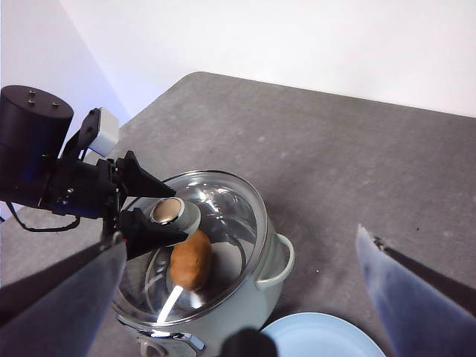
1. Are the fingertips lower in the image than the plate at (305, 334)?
No.
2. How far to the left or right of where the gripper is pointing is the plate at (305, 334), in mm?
The left/right gap between the gripper fingers and the plate at (305, 334) measures 83 mm to the right.
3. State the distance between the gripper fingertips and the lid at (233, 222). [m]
The Euclidean distance from the gripper fingertips to the lid at (233, 222) is 0.412 m.
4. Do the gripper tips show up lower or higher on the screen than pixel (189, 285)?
In the frame, the gripper tips appear higher than pixel (189, 285).
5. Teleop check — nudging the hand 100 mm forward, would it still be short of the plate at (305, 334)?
yes
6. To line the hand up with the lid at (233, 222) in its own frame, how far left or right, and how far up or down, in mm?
To line the gripper up with the lid at (233, 222) in its own frame, it should move 15 mm to the left and 193 mm down.
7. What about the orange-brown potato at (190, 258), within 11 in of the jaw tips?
no
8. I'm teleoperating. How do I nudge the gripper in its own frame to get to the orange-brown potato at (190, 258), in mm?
In the end effector's own frame, reaching the orange-brown potato at (190, 258) takes a move of 73 mm to the left, 202 mm down and 280 mm forward.
